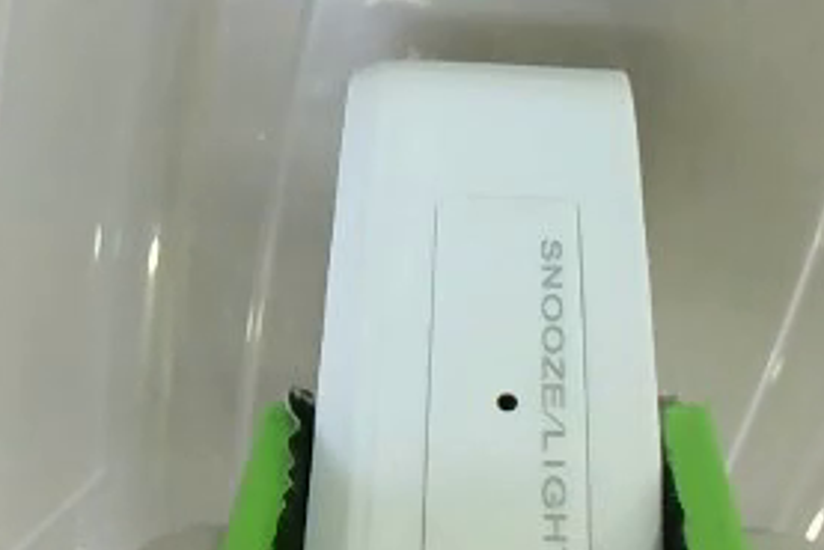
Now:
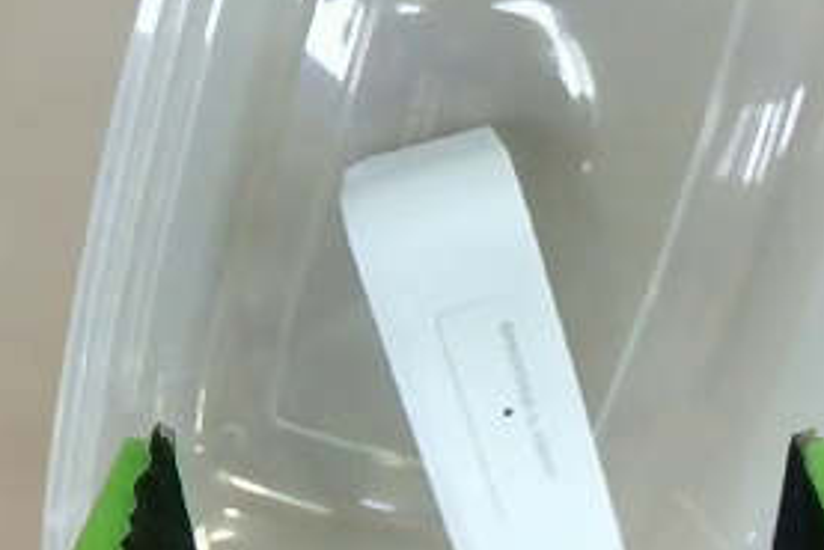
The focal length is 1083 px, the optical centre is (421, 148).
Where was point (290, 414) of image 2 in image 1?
hidden
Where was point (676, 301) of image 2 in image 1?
[808, 375]
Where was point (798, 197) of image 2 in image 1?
out of view
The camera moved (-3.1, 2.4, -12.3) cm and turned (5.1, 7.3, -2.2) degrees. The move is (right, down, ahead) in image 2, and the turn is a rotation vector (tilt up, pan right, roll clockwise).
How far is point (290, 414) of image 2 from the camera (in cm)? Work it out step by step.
In image 1: hidden, so can't triangulate
Estimated depth ≈ 36.7 cm
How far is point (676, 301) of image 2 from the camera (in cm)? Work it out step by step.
In image 1: (808, 375)
Lens distortion: too large to triangulate
Estimated depth ≈ 36.1 cm
